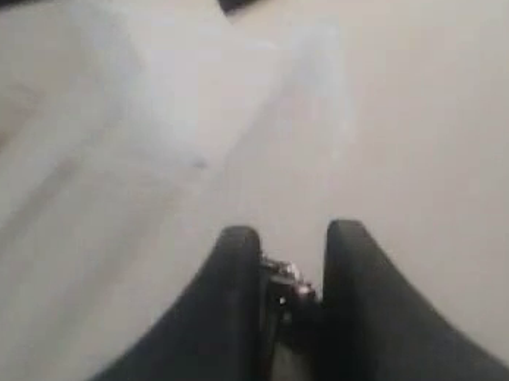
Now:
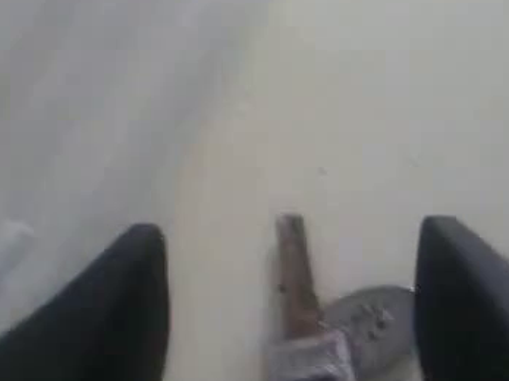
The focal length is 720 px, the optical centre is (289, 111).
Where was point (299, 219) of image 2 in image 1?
hidden
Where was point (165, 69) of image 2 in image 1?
[105, 237]
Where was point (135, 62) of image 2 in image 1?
[86, 228]
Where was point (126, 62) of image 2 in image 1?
[80, 227]
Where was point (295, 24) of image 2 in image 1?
[200, 220]
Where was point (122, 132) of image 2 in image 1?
[66, 280]
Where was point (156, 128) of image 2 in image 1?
[90, 281]
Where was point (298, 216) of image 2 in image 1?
hidden
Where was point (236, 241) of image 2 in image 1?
hidden
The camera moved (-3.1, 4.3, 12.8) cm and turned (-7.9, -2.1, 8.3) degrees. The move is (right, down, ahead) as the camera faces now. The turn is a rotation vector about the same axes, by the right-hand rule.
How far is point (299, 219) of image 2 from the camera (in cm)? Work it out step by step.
In image 1: hidden, so can't triangulate
Depth ≈ 23.0 cm
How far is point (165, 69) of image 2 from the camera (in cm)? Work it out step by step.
In image 1: (105, 237)
Lens distortion: small
Corrected for the turn = (105, 237) rotated by (7.9, 2.1, -8.3) degrees = (148, 159)
Disparity in y = 159 - 69 = 90 px
Pixels from centre = 159 - 111 = 48 px
Depth = (focal length × move down - pixels from centre × move ahead) / disparity = (720 × 4.3 - 48 × 12.8) / 90 = (3096 - 614.4) / 90 = 2481.6 / 90 = 27.6 cm
